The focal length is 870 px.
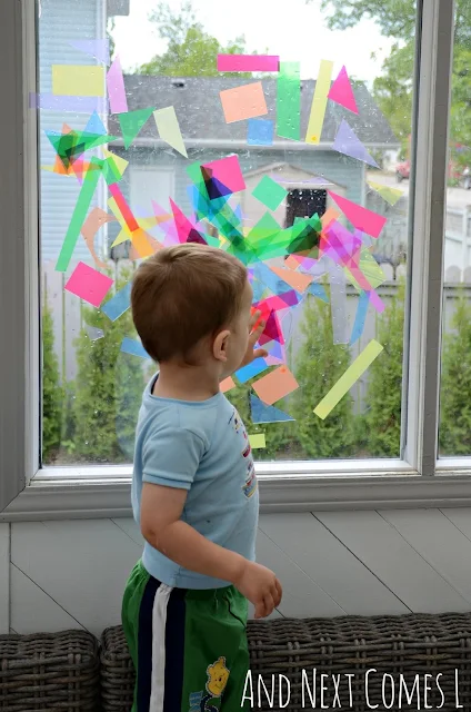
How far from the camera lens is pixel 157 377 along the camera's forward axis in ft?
5.24

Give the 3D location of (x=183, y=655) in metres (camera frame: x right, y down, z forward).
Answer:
(-0.09, 0.52, 1.51)

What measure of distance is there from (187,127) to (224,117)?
3.5 inches

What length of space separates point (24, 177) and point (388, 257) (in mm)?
836

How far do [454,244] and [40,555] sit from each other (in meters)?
1.19

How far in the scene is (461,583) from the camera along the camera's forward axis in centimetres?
205

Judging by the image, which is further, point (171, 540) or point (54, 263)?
point (54, 263)

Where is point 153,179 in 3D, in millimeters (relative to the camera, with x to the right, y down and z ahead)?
(-182, -392, 1942)

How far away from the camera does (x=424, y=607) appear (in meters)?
2.05

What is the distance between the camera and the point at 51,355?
1.96 m

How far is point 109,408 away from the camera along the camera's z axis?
200cm

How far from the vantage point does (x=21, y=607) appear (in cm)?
192

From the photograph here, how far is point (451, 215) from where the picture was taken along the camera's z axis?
2.04 metres

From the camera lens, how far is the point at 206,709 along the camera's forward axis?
1.54 m

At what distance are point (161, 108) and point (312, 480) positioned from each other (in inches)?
35.3

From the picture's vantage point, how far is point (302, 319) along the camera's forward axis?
202cm

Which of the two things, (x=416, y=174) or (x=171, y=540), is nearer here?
(x=171, y=540)

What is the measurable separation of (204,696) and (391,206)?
3.76 feet

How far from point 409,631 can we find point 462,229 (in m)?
0.93

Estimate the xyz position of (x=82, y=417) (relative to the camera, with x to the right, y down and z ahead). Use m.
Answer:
(-0.35, 0.14, 1.99)
